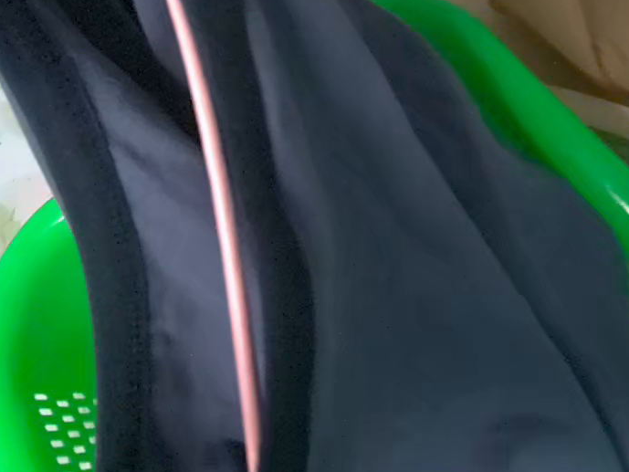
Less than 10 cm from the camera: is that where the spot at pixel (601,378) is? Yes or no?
no
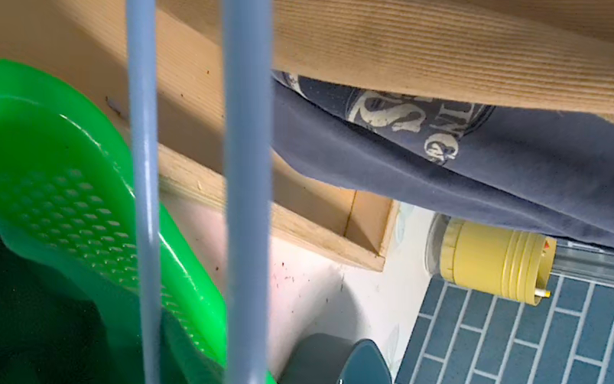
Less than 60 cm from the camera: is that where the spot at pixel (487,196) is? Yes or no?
yes
